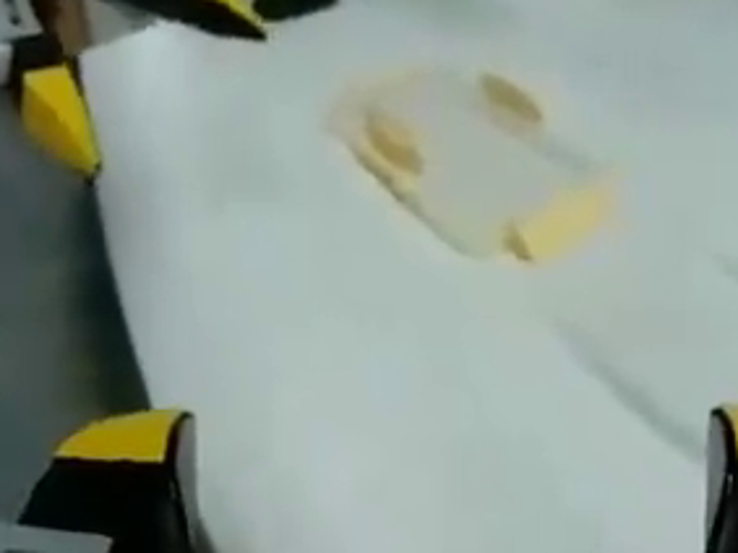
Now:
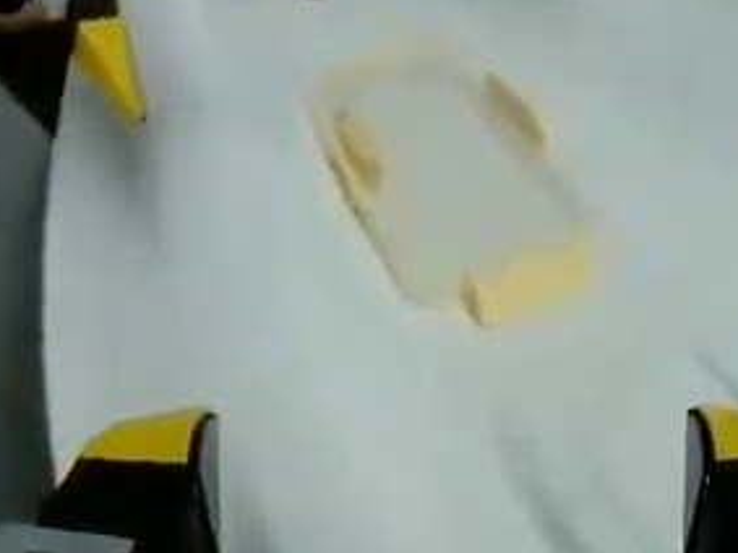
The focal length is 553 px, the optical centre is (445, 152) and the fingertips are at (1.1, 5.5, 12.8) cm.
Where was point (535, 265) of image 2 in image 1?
[565, 211]
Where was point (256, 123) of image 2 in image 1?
[283, 142]
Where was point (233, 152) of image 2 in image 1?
[266, 168]
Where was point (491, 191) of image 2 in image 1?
[510, 163]
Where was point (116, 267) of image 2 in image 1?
[184, 275]
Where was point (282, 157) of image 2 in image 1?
[314, 164]
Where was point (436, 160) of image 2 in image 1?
[456, 146]
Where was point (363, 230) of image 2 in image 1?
[407, 208]
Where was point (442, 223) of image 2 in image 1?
[475, 192]
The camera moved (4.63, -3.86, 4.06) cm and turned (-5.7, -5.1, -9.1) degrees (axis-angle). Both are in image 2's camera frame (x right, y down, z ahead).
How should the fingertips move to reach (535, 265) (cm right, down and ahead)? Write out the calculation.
In image 1: (565, 211)
Lens distortion: small
Without the rotation = (565, 211) rotated by (5.7, 5.1, 9.1) degrees = (610, 179)
Shift in y = 179 - 265 = -86 px
Pixels from centre = 179 - 152 = 27 px
Depth = (focal length * move down - pixels from centre * move ahead) / shift = (553 * (-3.86) - 27 * 4.06) / (-86) = (-2134.58 - 109.62) / (-86) = -2244.2 / (-86) = 26.1 cm
Right of the camera = (x - centre x) * depth / focal length = (535 - 445) * 26.1 / 553 = 4.2 cm
Down from the camera = (y - centre y) * depth / focal length = (265 - 152) * 26.1 / 553 = 5.3 cm
From the fingertips = (right, down, depth) - fingertips = (4.2, 5.3, 26.1) - (1.1, 5.5, 12.8) = (3.1, -0.2, 13.3) cm
Between the fingers? no
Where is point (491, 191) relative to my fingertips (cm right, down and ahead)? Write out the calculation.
In image 1: (510, 163)
Lens distortion: small
Without the rotation = (510, 163) rotated by (5.7, 5.1, 9.1) degrees = (562, 122)
Shift in x = 562 - 491 = 71 px
Pixels from centre = 562 - 445 = 117 px
Depth = (focal length * move right - pixels from centre * move ahead) / shift = (553 * 4.63 - 117 * 4.06) / 71 = (2560.39 - 475.02) / 71 = 2085.37 / 71 = 29.4 cm
Right of the camera = (x - centre x) * depth / focal length = (491 - 445) * 29.4 / 553 = 2.4 cm
Down from the camera = (y - centre y) * depth / focal length = (191 - 152) * 29.4 / 553 = 2.1 cm
From the fingertips = (right, down, depth) - fingertips = (2.4, 2.1, 29.4) - (1.1, 5.5, 12.8) = (1.3, -3.4, 16.6) cm
Between the fingers? no
